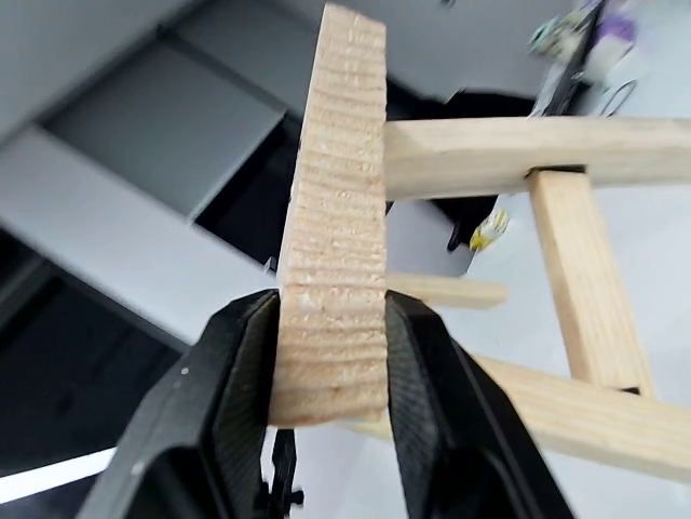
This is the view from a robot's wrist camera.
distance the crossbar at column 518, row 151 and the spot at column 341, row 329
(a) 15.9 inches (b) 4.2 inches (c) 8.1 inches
b
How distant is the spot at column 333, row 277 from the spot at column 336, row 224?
0.7 inches.
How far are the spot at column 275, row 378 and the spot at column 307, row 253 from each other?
1.4 inches.
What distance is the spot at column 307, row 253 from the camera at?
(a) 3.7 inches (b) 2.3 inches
a
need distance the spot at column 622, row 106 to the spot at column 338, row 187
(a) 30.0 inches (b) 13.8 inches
a
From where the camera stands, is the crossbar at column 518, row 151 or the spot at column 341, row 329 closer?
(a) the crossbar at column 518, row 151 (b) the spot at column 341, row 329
b
